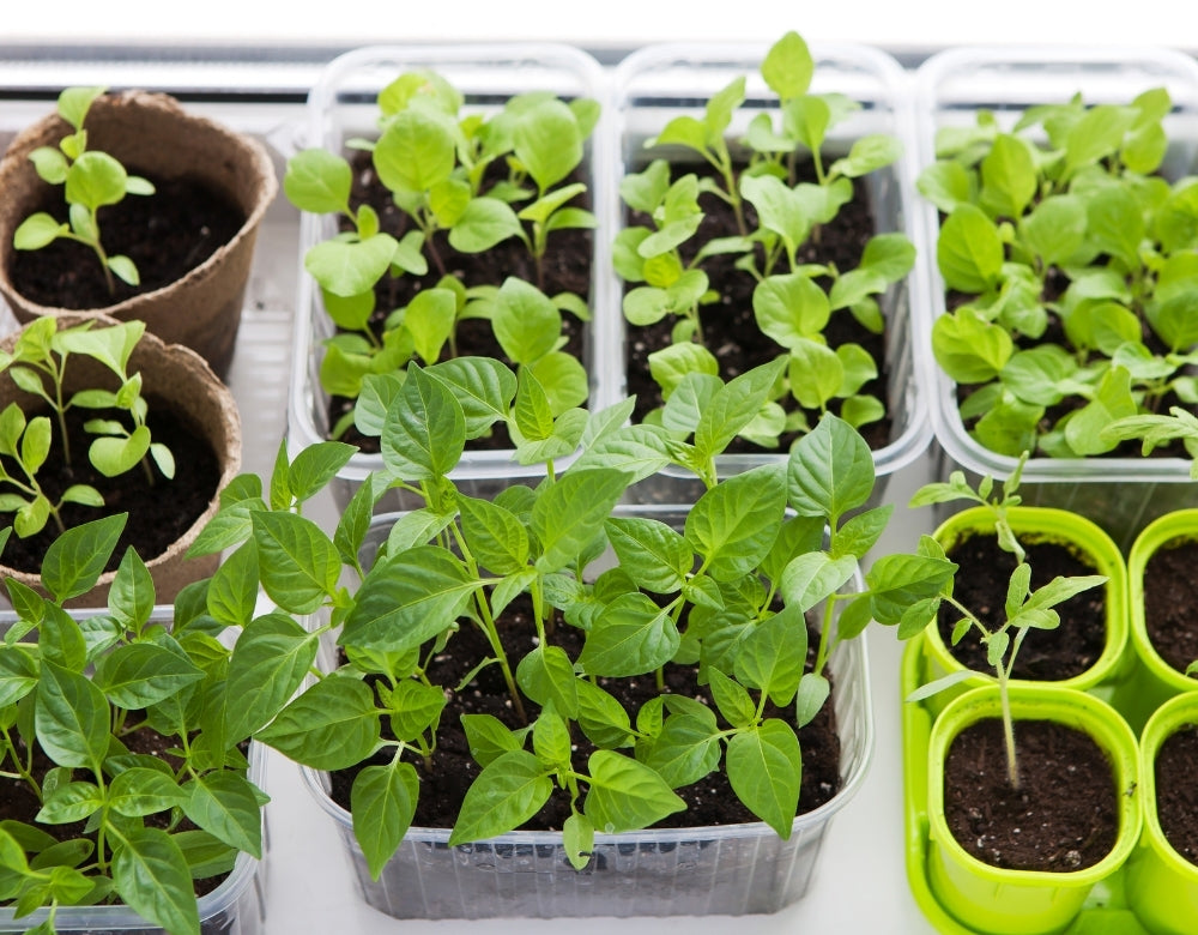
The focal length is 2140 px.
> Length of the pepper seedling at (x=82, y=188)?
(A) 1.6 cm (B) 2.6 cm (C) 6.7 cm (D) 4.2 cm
C
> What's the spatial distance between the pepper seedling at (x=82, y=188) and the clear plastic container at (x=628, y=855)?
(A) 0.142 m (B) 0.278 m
B
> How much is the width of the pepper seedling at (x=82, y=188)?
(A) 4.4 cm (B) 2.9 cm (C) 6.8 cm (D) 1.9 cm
A
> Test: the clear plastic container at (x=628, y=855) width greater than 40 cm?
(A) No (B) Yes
A
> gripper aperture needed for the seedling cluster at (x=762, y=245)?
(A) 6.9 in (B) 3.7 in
B
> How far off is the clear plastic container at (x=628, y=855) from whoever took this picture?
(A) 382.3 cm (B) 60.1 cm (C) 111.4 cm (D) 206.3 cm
B
